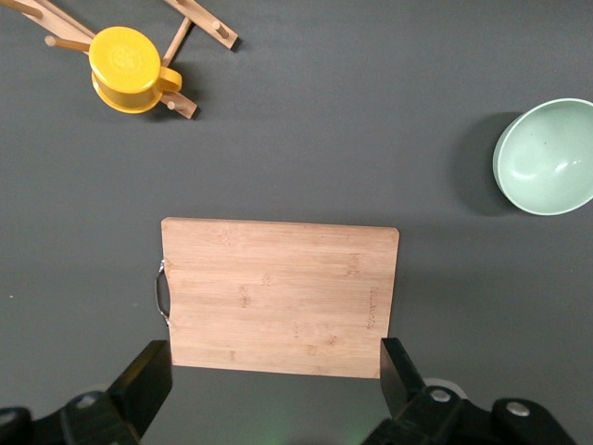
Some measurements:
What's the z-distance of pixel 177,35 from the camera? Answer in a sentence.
Pixel 177,35 sits 443 mm from the camera.
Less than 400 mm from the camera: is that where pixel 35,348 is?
No
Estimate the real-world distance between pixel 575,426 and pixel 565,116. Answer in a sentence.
The real-world distance between pixel 575,426 and pixel 565,116 is approximately 489 mm.
